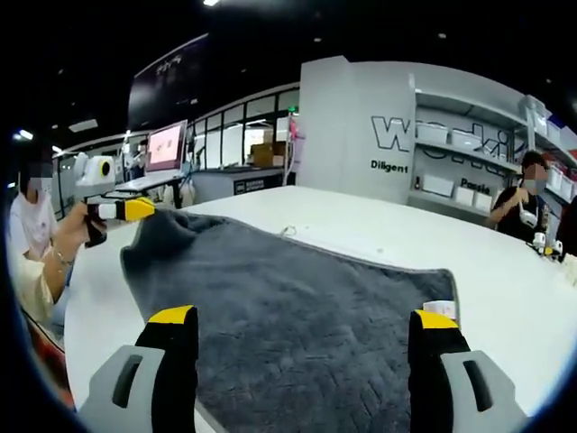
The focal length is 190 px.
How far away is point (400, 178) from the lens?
2.24 metres

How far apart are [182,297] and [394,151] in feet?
8.73

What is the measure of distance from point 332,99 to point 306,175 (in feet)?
4.09

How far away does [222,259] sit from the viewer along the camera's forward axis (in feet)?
1.09

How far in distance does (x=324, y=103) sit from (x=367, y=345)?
9.711 ft

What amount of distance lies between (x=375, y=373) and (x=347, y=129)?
9.161ft

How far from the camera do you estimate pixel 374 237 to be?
1.530ft

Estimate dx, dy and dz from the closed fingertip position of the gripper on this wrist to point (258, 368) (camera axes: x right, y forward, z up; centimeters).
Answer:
(-5.1, 1.7, -8.3)

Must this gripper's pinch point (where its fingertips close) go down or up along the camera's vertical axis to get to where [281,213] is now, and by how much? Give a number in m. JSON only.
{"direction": "up", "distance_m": 0.097}

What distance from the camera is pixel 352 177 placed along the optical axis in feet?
8.46

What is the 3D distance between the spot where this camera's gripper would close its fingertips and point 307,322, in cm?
10.1

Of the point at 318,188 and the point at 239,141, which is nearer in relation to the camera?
the point at 318,188

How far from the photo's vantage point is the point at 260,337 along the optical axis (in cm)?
18.3

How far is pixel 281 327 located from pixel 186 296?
147mm

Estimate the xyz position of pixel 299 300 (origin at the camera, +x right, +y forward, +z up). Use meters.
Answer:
(0.001, 0.246, -0.102)

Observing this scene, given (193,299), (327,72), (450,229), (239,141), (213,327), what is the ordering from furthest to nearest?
(239,141) > (327,72) > (450,229) > (193,299) > (213,327)

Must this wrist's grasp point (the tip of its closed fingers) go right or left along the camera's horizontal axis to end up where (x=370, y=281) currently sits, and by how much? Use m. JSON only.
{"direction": "right", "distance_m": 0.102}

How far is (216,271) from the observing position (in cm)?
29.4

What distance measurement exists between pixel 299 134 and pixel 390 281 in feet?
8.93

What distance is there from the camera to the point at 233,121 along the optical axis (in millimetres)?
4334

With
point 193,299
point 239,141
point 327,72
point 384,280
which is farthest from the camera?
point 239,141

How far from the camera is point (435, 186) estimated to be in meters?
1.76

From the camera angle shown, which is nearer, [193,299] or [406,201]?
[193,299]

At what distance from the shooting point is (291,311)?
226 mm

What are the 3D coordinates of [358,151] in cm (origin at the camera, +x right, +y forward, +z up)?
(82.3, 243.5, 104.5)

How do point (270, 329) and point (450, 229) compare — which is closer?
point (270, 329)

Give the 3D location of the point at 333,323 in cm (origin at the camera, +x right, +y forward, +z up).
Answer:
(4.1, 20.7, -11.7)
